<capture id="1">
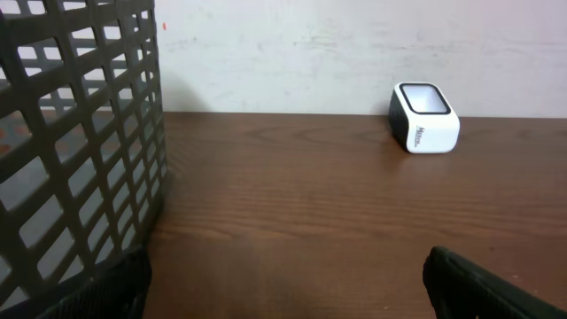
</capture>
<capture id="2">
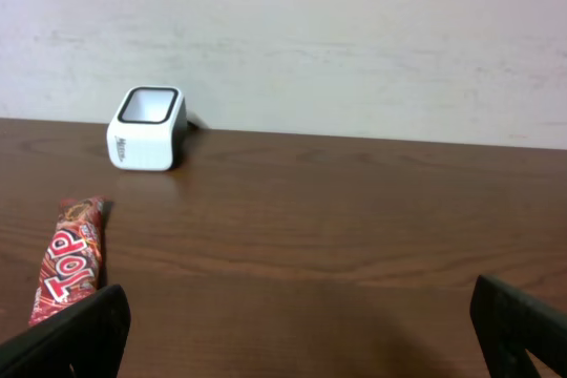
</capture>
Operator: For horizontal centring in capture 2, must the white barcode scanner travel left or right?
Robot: Right
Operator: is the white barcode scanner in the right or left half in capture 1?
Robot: Right
